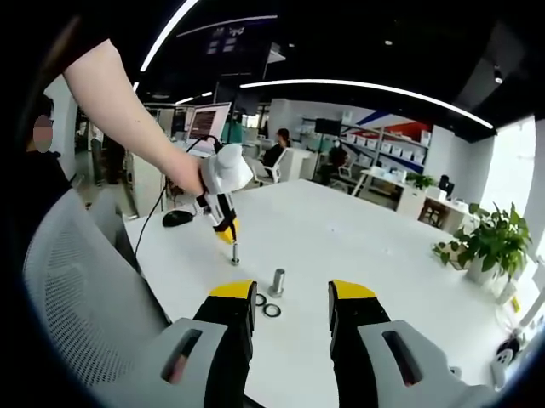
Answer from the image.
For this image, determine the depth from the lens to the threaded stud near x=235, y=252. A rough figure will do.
It's about 0.4 m away.
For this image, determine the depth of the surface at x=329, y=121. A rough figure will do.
It's about 3.6 m away.
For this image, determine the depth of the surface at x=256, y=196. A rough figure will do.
It's about 0.8 m away.
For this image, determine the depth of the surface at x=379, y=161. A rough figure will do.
It's about 4.3 m away.
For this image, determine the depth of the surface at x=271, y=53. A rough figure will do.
It's about 2.3 m away.
